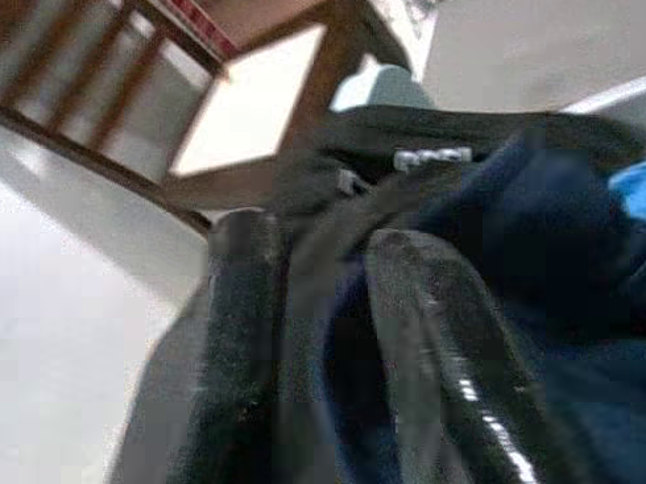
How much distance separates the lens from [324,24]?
0.93 metres

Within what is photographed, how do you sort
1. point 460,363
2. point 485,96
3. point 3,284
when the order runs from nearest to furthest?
point 460,363 → point 485,96 → point 3,284

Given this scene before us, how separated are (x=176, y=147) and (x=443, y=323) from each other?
3.583ft

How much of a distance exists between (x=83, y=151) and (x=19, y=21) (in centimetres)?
24.2

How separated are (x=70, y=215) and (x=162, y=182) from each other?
0.18 m

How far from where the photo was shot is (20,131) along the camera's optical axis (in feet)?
2.92

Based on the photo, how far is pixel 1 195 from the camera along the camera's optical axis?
2.954 feet

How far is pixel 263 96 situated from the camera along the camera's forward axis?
0.96 metres

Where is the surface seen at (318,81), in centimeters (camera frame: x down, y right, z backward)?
(-25.9, -0.8, -85.1)

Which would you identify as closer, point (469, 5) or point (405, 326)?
point (405, 326)

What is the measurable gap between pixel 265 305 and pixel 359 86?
1.071ft

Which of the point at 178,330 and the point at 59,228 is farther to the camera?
the point at 59,228

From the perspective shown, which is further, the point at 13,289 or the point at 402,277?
the point at 13,289

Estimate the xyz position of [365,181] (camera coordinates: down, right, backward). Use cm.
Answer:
(-3.6, 2.5, -31.4)

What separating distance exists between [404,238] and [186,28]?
3.705 ft

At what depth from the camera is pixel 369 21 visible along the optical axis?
2.801 ft

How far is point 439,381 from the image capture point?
6.4 centimetres

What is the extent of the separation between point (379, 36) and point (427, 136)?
61.5 centimetres

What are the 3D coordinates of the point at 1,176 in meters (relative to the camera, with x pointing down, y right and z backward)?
(-0.114, -0.559, -0.900)

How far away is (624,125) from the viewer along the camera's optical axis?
311 mm

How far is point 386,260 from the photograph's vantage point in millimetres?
89

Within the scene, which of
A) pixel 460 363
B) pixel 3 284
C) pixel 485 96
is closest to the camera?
pixel 460 363

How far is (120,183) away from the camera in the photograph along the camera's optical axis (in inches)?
39.57
